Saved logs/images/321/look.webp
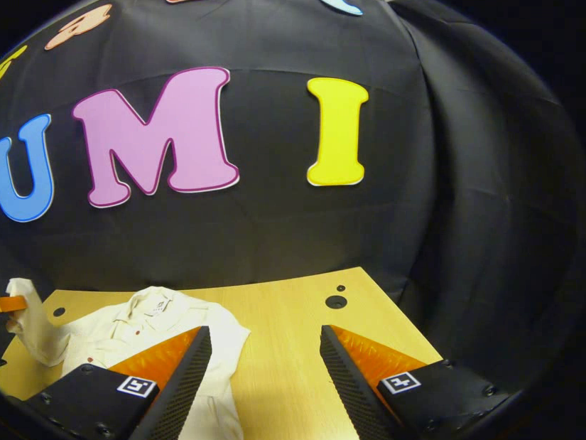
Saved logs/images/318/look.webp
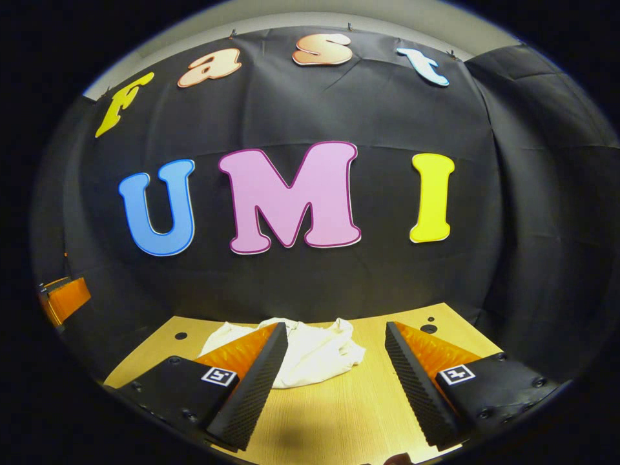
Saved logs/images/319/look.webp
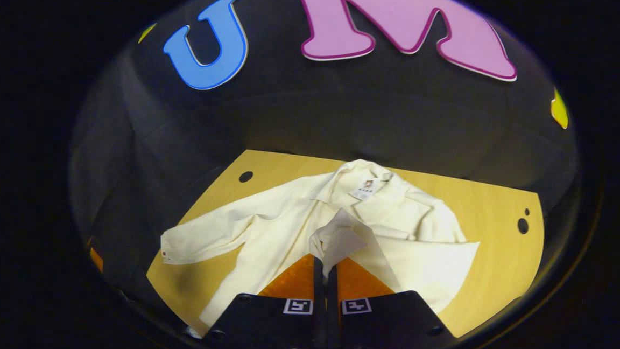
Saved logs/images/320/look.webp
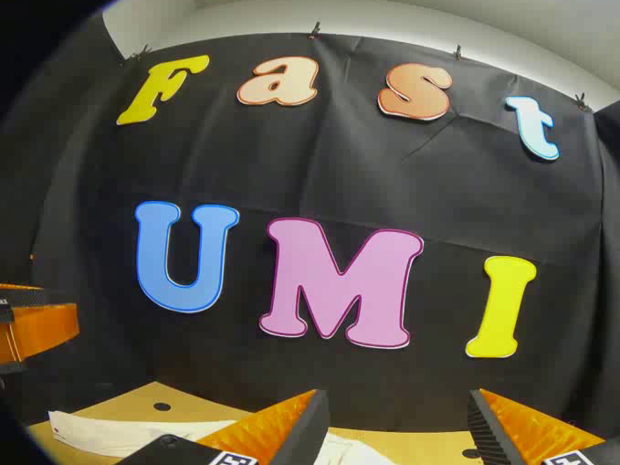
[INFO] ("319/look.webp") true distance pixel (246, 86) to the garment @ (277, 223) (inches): 14.5
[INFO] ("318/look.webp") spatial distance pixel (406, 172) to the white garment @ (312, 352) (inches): 24.6
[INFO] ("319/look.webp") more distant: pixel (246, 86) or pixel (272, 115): pixel (272, 115)
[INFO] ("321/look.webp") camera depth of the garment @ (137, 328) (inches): 15.3
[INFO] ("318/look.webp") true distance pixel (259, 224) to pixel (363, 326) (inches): 19.3
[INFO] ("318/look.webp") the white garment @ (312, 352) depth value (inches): 19.0
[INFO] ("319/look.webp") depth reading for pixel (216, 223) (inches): 15.6
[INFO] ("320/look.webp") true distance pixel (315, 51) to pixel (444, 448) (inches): 55.5
